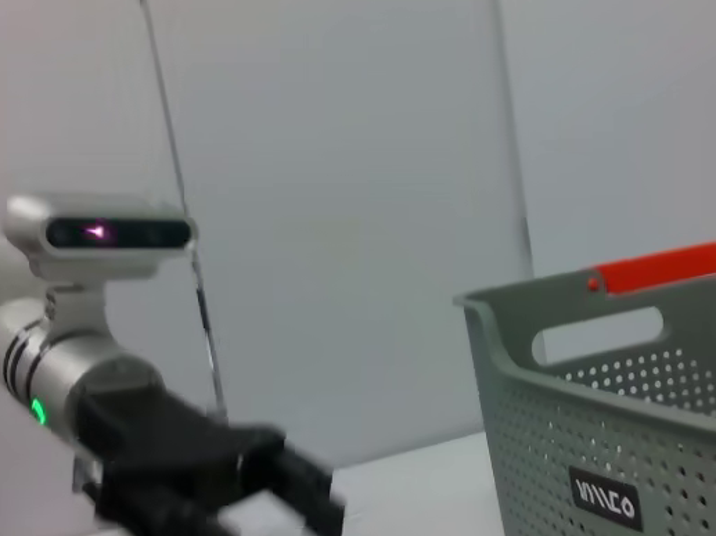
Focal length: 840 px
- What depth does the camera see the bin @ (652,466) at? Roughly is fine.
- The camera is 0.37 m from the bin @ (652,466).
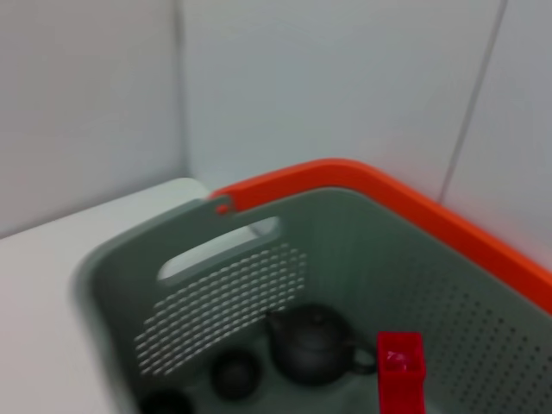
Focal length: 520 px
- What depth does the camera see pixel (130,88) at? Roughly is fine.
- The camera is 0.65 m from pixel (130,88).
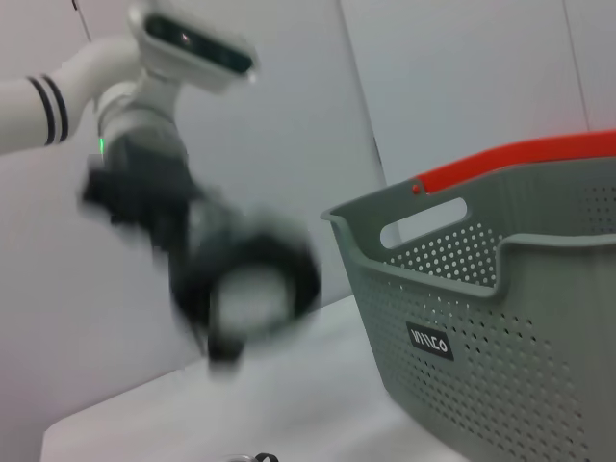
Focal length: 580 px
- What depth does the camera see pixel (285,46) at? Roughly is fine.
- The camera is 0.87 m from pixel (285,46).
